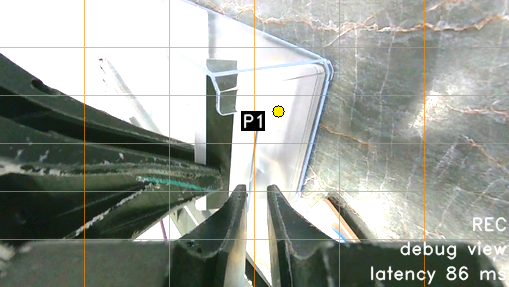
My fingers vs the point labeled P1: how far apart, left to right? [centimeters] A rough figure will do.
Right: 1 centimeter

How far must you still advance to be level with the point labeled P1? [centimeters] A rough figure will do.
2 centimeters

